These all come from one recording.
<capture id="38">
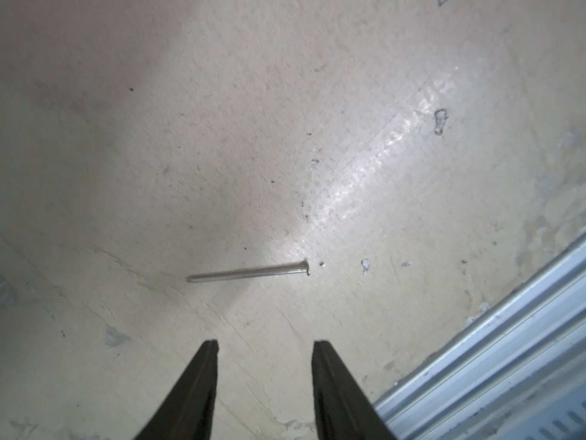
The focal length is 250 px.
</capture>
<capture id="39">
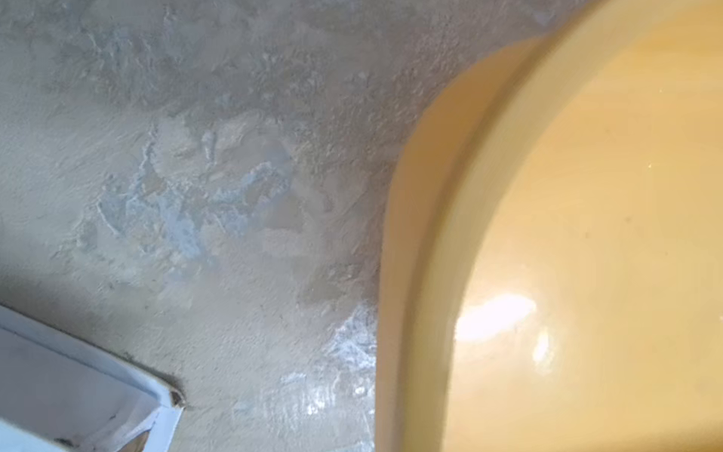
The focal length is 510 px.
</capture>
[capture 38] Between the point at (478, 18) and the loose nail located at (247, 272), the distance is 157 mm.
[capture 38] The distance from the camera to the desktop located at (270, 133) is 119 mm.
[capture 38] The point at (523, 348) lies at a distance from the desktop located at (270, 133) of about 207 mm.
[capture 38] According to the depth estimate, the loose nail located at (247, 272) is 144 mm from the camera.
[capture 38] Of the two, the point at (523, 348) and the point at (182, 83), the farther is the point at (523, 348).
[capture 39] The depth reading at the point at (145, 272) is 188 mm.
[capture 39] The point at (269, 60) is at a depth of 169 mm.
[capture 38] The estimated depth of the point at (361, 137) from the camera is 124 mm.
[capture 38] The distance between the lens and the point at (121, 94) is 107 mm.
